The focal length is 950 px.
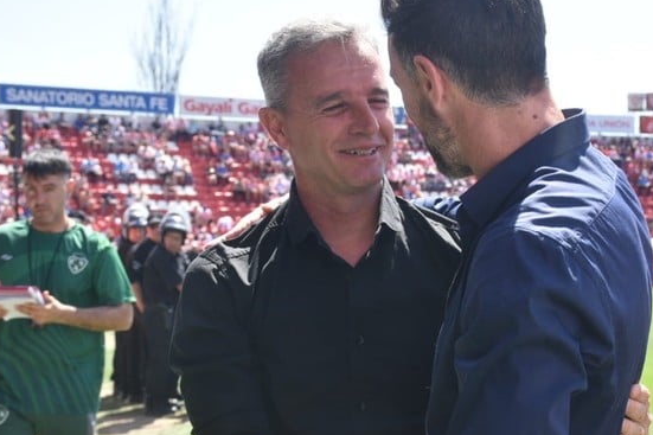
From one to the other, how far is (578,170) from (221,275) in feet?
3.22

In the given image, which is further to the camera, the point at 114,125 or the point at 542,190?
the point at 114,125

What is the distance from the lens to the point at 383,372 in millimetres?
2375

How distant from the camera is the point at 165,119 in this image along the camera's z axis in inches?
1822

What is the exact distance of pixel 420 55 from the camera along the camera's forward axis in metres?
1.89

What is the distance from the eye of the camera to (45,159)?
17.2ft

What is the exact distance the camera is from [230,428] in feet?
7.36

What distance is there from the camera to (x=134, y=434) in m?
9.53

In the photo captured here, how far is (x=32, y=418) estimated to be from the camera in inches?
192

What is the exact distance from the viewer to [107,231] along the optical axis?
1265 inches

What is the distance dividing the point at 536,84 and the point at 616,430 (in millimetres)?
710

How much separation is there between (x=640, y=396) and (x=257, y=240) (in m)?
1.10

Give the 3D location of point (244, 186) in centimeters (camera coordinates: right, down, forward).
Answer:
(-345, -130, 4054)

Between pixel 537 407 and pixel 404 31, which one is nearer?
pixel 537 407

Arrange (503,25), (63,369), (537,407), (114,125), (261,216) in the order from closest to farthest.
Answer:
(537,407), (503,25), (261,216), (63,369), (114,125)

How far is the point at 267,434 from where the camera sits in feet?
7.58

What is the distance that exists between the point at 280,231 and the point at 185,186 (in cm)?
3794

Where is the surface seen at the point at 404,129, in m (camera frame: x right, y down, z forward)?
(4.17, -4.66, 50.36)

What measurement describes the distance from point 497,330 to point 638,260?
1.32 ft

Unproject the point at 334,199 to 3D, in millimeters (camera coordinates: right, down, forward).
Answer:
(23, -49, 2615)

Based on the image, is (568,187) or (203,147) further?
(203,147)

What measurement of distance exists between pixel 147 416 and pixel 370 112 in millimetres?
8560

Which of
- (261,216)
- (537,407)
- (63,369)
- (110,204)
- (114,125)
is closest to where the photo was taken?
(537,407)
